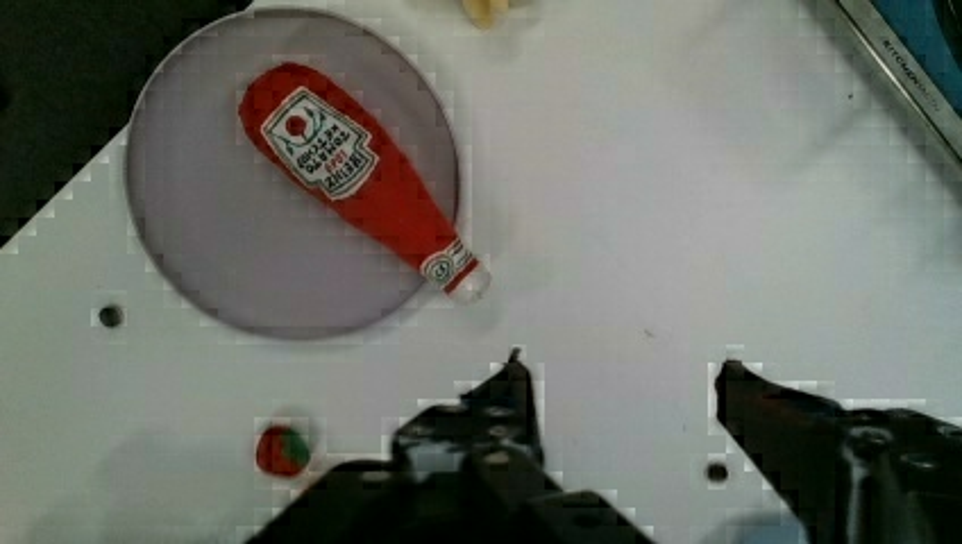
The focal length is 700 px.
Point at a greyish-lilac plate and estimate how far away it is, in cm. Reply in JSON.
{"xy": [216, 248], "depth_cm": 51.8}
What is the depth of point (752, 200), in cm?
52.5
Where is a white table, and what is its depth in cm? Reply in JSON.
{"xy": [681, 205], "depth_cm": 52.5}
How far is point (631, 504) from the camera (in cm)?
51.0
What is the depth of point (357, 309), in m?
0.517
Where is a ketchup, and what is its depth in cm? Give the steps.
Location: (361, 189)
Edges: (257, 80), (487, 285)
Size in the image = √((487 − 257)² + (285 − 80)²) = 308 px
Physical size ≈ 20.7 cm
Distance from the camera = focal length × physical size / size in the image = 700 × 20.7 / 308 = 47.0 cm
